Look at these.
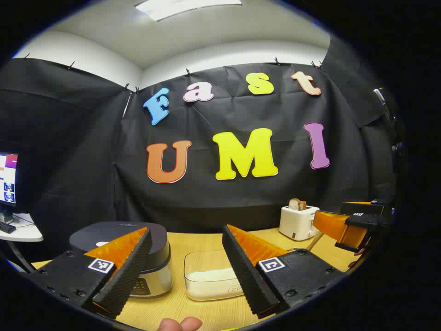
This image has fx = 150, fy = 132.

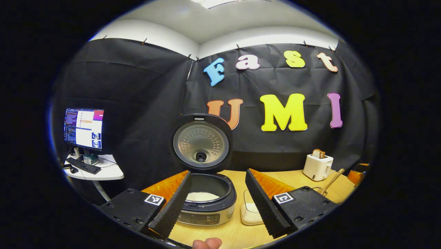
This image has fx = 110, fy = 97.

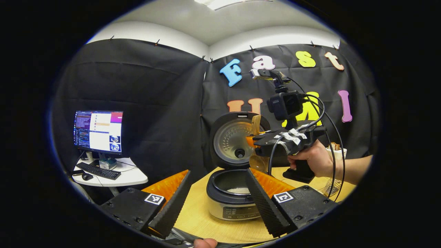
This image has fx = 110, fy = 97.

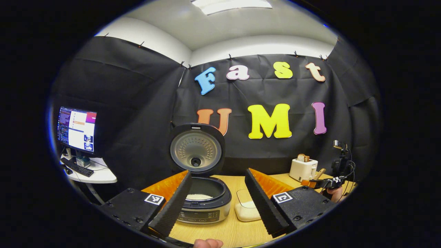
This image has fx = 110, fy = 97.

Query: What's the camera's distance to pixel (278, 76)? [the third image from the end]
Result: 64.9 centimetres
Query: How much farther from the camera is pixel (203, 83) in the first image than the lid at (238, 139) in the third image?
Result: 50.9 centimetres
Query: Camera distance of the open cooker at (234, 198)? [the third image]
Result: 19.1 centimetres
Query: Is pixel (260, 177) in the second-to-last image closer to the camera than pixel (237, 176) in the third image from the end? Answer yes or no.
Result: yes
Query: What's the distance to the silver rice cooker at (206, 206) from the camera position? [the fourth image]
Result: 18.8 centimetres
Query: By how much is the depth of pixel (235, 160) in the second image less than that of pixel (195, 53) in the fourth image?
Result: 89.0 centimetres
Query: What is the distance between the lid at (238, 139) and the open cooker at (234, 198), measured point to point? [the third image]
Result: 22.4 centimetres
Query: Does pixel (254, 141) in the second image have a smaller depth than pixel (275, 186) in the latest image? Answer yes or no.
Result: no
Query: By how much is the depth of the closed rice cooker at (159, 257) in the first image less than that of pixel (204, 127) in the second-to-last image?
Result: 83.6 centimetres
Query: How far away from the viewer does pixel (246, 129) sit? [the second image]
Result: 76.4 centimetres
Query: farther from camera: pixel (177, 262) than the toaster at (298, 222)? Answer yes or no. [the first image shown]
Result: no
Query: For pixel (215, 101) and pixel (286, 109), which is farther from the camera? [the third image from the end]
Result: pixel (215, 101)
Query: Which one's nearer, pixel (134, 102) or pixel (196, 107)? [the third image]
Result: pixel (134, 102)
